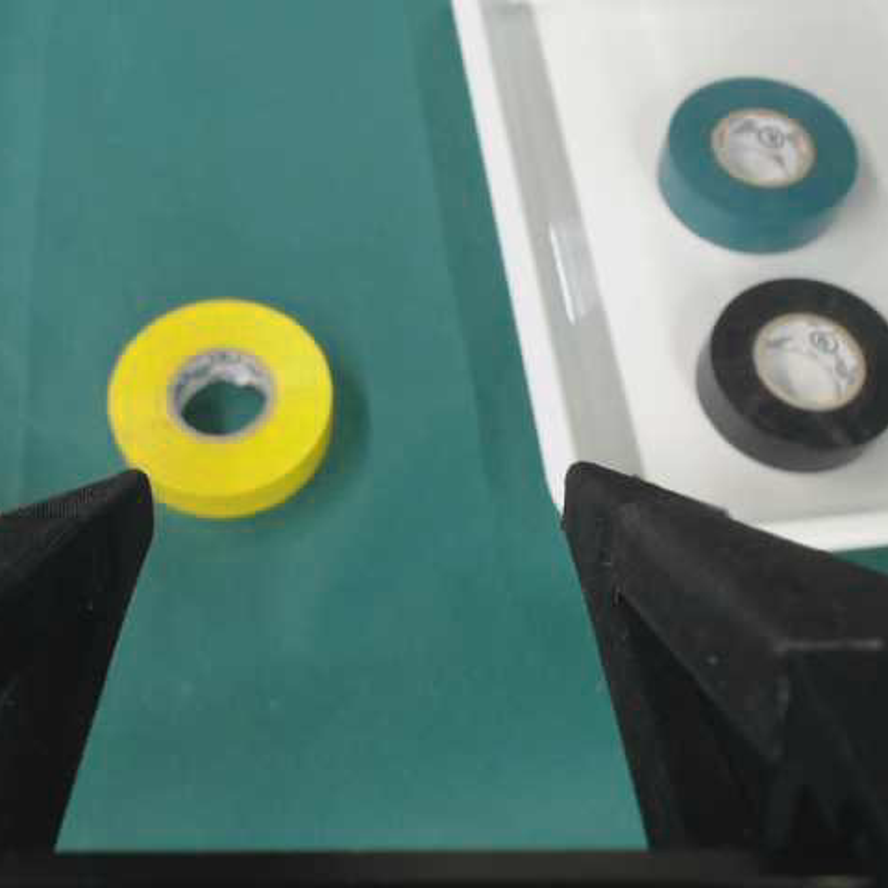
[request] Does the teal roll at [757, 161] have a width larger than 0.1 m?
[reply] No
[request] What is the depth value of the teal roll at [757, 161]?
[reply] 0.442 m
